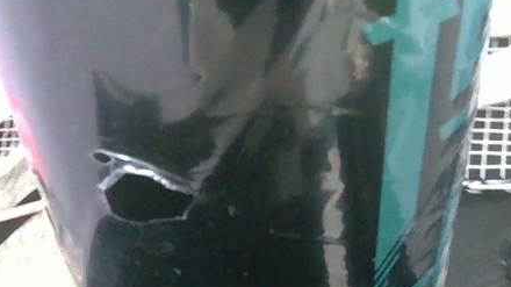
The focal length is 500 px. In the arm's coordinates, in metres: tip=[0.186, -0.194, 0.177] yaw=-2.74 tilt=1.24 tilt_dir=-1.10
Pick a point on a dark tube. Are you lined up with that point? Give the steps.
Dark tube: pixel (274, 222)
Where the gripper would land if lowered straight down: (280, 272)
Gap right in the image ≈ 0.023 m
Gap up in the image ≈ -0.014 m (measured parallel to the ground, though from here the point appears above the landing spot)
Image right, in the arm's axes = (cos(yaw), sin(yaw)) = (cos(-2.74), sin(-2.74)) = (-0.920, -0.391)
Image up, in the arm's axes = (-sin(yaw), cos(yaw)) = (0.391, -0.920)
Move = gap right × image right + gap up × image up = 0.023 × (-0.920, -0.391) + (-0.014) × (0.391, -0.920) = (-0.027, 0.004) m
New position = tip + move = (0.186, -0.194) + (-0.027, 0.004) = (0.159, -0.190) m
Distance to move = √((-0.027)² + 0.004²) = 0.027 m
Lined up (within 0.02 m)? 0.027 ≥ 0.02, so no
